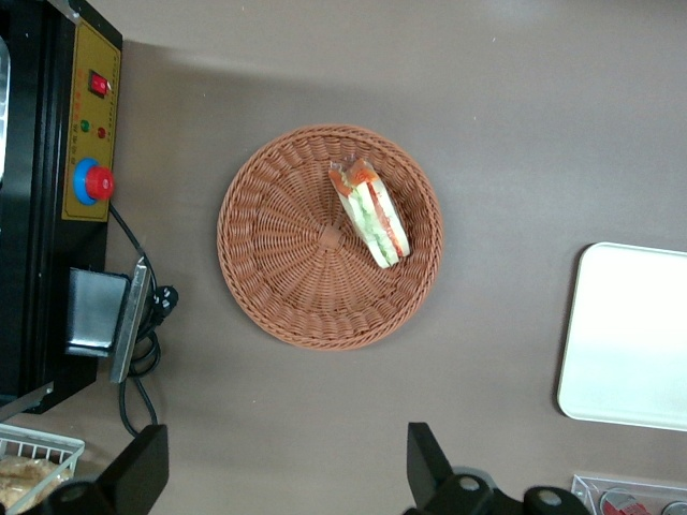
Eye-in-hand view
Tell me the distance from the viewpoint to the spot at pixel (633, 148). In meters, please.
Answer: about 0.597 m
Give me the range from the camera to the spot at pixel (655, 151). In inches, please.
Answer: about 23.5 in
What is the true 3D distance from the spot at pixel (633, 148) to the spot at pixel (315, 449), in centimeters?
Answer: about 63.6 cm
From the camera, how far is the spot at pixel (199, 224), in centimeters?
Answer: about 58.3 cm
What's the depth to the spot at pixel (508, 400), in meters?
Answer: about 0.614 m
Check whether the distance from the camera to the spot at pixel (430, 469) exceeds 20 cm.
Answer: nope
